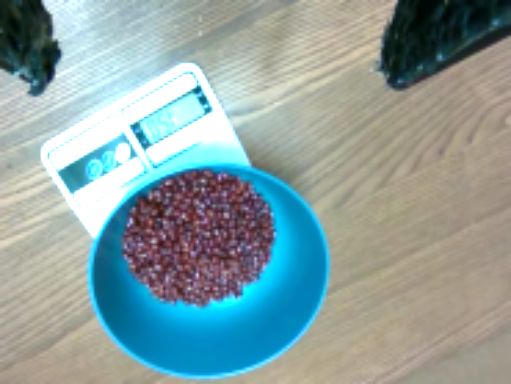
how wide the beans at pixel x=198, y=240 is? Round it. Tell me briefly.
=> Around 13 centimeters across.
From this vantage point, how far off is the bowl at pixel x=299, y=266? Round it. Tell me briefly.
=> I'd estimate 28 centimeters.
